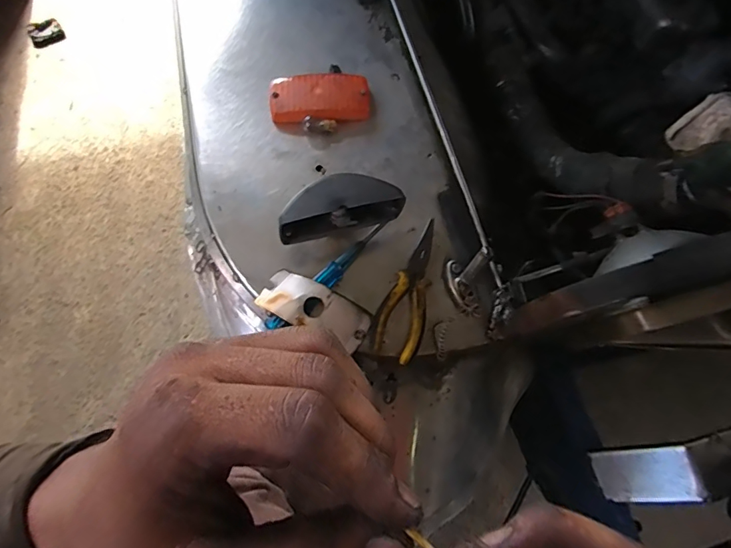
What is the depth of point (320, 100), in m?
0.605
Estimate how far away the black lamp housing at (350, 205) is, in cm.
50.4
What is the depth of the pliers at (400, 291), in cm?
51.8
